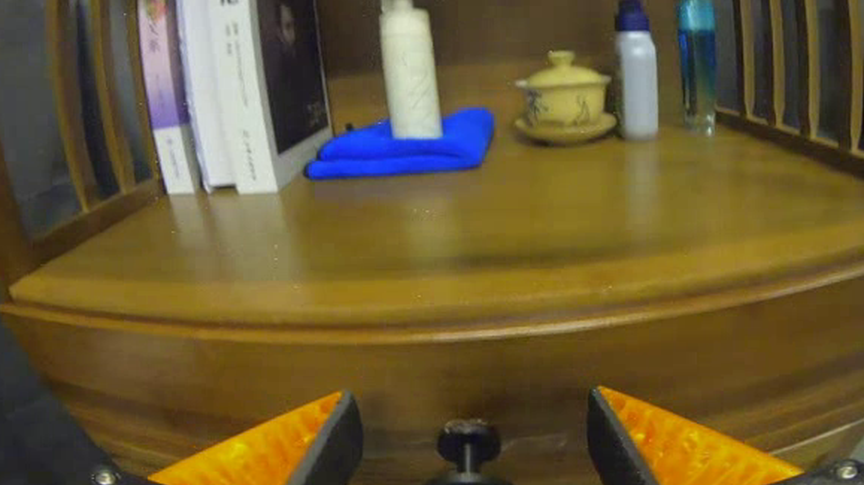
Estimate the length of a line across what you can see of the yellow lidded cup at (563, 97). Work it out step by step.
True span ≈ 7.0 cm
Endpoints: (523, 97), (606, 97)
Span in the image = 606 − 523 = 83 px
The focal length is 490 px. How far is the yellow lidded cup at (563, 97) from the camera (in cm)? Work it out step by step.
Distance = focal length × true span / span in the image = 490 × 7.0 / 83 = 41.3 cm
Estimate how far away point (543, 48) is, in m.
0.49
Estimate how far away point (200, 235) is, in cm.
27.0
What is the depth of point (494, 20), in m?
0.48
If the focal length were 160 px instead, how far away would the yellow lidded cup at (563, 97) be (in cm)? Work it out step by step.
Distance = focal length × true span / span in the image = 160 × 7.0 / 83 = 13.5 cm
